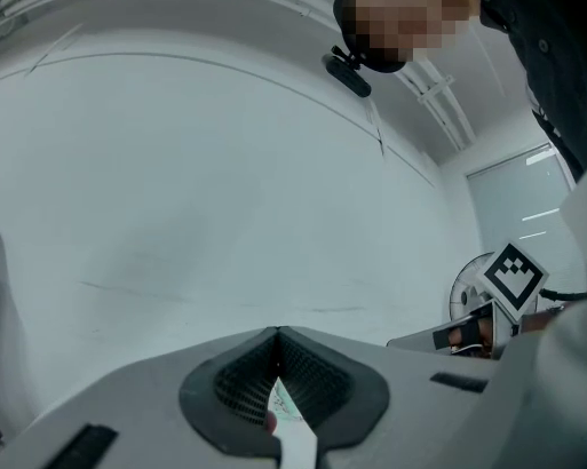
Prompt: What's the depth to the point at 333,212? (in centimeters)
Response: 74.6 cm from the camera.

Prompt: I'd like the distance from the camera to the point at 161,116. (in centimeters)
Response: Roughly 47.4 cm from the viewpoint.

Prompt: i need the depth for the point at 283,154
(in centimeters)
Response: I'd estimate 68.7 cm.

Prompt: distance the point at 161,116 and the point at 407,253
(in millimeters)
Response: About 1429 mm, straight-line.

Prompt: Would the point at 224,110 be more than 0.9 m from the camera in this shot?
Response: no

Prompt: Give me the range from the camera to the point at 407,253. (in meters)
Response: Approximately 0.992 m.

